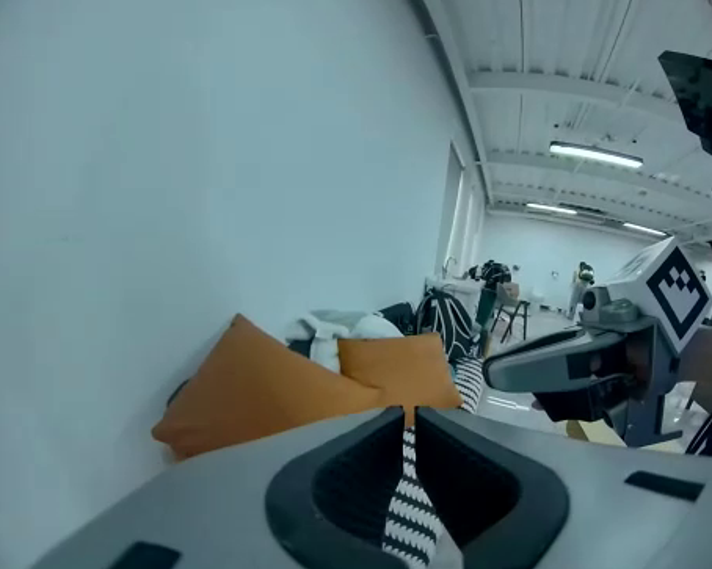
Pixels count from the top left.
The depth of pixel column 314, row 105 is 76.3 cm.
Seen from the camera, pixel column 452, row 318 lies at a depth of 125.3 cm.
Of pixel column 618, row 344 and pixel column 250, row 278, the one farther from the camera is pixel column 250, row 278.
Looking through the camera, pixel column 493, row 99 is about 186.7 cm away.
